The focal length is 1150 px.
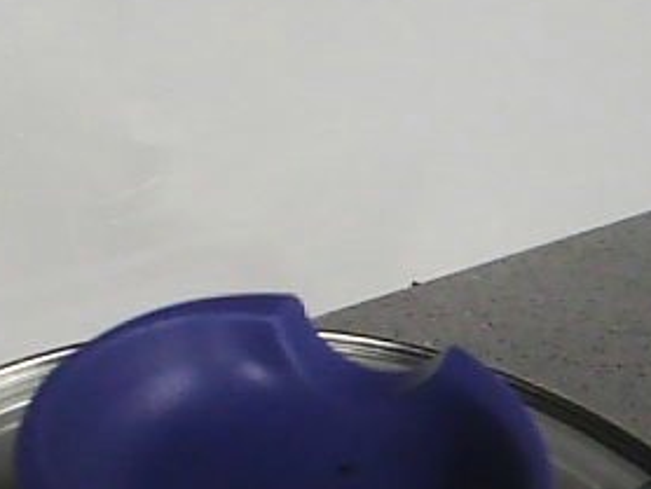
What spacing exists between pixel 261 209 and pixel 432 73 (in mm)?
92

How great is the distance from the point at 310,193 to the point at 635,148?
7.74 inches

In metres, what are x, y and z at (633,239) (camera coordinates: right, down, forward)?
(0.152, -0.002, 0.583)

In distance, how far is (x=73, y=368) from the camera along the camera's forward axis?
0.421 feet

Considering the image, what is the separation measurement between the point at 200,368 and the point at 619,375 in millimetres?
377

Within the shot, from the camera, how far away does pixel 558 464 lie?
201 mm

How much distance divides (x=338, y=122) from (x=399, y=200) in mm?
58

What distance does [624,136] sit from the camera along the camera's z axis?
57.6 centimetres

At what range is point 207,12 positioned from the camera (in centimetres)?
40.8

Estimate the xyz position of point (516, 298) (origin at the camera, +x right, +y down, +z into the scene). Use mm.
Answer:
(86, 24, 528)

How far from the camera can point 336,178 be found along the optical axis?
481 millimetres

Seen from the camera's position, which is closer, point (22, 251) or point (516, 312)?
point (22, 251)

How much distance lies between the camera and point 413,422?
0.129 meters

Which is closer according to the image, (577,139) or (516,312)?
(516,312)

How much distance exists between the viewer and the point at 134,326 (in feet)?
0.438

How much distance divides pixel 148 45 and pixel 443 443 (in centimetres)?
29.8

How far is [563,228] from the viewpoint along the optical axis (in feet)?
1.919

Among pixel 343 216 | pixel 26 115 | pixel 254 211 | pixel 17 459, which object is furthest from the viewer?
pixel 343 216

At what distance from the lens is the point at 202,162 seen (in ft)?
1.432

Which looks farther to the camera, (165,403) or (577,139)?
(577,139)

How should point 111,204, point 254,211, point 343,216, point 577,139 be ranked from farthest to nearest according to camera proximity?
1. point 577,139
2. point 343,216
3. point 254,211
4. point 111,204

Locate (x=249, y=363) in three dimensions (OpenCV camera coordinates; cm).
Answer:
(-0.9, 1.4, 13.6)

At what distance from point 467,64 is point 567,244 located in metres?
0.128
